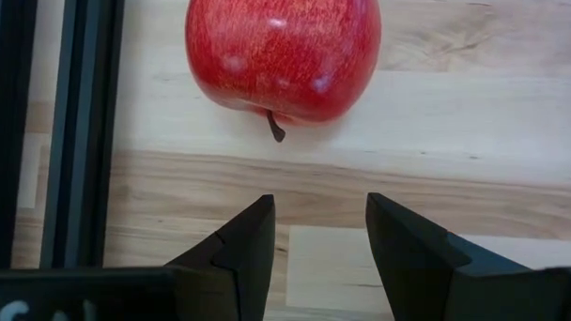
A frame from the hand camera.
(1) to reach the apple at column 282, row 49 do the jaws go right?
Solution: no
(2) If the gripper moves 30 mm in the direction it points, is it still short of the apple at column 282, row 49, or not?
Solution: no
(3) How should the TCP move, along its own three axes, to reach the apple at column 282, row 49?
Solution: left 14 mm, up 54 mm, forward 14 mm
